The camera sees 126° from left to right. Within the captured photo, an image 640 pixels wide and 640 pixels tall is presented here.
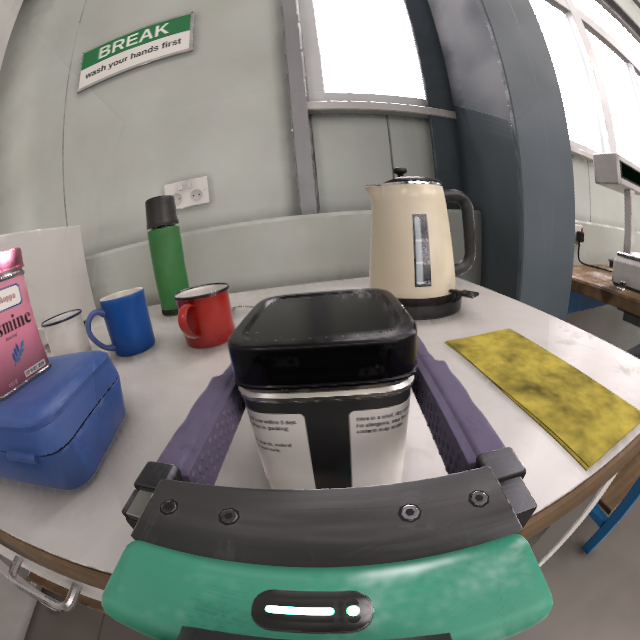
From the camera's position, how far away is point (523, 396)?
21.5 cm

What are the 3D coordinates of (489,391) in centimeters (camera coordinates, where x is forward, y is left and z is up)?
(23.8, -16.1, -6.8)

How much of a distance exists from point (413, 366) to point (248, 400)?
6.7cm

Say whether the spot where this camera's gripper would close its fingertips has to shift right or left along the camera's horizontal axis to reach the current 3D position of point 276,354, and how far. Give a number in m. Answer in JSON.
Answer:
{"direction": "left", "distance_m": 0.020}

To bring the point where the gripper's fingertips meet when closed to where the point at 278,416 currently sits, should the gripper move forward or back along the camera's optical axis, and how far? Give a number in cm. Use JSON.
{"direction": "back", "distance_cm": 5.5}

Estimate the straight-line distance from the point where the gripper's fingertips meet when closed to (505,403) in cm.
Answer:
17.8

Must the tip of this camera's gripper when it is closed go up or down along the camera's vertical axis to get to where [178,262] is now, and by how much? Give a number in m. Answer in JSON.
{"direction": "up", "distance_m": 0.142}

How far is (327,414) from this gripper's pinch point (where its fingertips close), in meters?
0.059

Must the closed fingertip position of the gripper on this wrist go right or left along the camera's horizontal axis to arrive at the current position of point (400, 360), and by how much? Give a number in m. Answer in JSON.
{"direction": "right", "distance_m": 0.024}

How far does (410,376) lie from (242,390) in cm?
6.7

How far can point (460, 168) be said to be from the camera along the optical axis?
2.653ft

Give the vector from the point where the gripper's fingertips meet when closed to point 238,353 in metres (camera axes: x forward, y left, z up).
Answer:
(-0.063, 0.035, 0.006)

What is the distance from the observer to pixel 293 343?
101 millimetres

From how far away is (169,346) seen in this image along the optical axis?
420 mm

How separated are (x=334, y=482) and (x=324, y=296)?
3.88 inches

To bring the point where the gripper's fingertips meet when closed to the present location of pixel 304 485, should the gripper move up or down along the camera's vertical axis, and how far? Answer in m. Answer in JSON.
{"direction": "down", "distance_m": 0.062}

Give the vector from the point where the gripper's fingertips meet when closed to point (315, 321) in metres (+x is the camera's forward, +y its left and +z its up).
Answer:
(-0.044, 0.007, 0.018)

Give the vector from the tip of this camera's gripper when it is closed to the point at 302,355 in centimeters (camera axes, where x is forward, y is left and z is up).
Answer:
(-6.6, 1.1, 0.6)

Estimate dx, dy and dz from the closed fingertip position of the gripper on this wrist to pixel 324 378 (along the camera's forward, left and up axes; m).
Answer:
(-0.063, 0.003, -0.002)

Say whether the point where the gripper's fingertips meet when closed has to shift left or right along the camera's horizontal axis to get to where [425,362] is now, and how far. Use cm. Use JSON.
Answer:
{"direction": "right", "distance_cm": 4.3}
